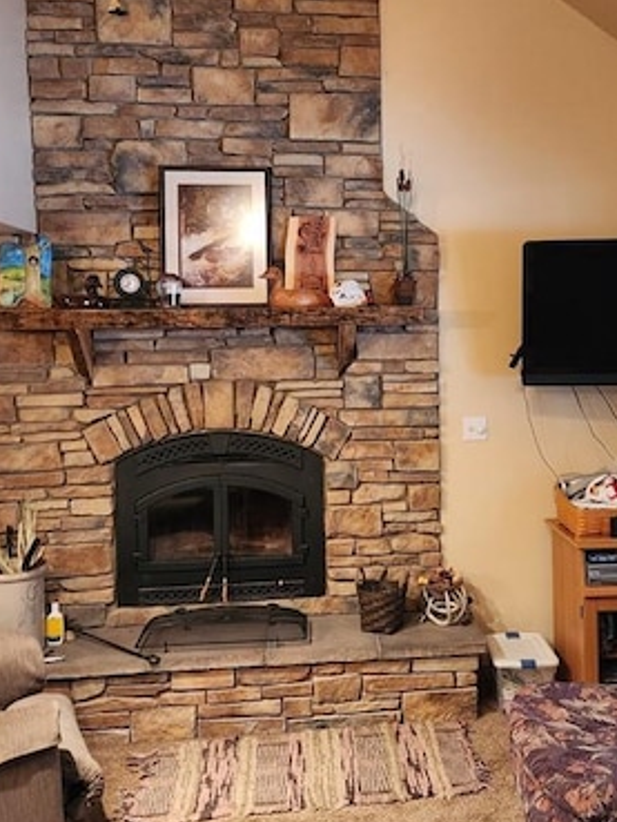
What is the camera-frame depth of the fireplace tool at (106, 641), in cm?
352.5
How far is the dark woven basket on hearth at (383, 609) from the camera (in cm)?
366.6
